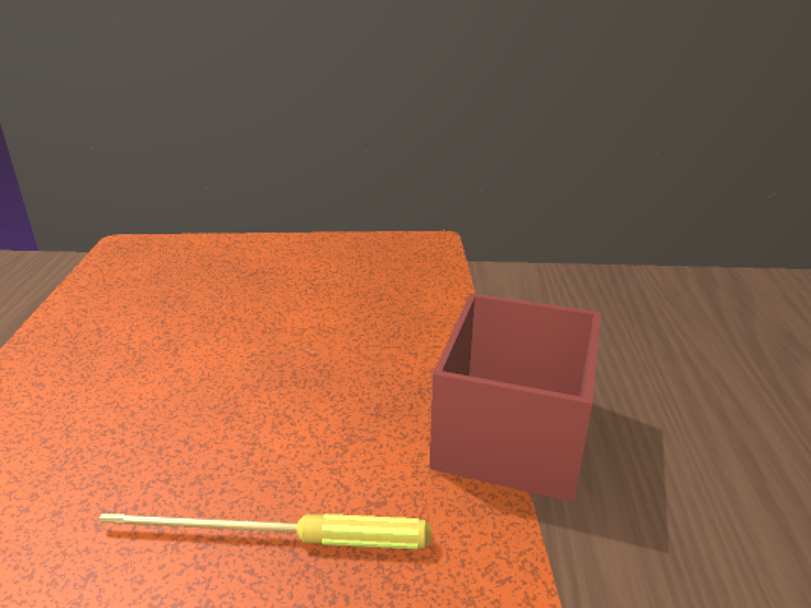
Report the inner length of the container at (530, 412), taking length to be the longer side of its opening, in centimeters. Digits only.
6.5

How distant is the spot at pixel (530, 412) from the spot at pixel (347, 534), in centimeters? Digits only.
8.4

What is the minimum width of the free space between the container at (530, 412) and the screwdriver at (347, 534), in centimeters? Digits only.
3.5

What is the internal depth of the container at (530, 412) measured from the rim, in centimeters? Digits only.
4.8

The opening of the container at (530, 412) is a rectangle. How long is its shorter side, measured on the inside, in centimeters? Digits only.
5.5

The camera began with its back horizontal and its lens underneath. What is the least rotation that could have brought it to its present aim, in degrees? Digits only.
61

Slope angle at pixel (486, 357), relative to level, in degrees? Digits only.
90

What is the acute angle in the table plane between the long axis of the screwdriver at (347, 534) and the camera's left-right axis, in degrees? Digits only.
2

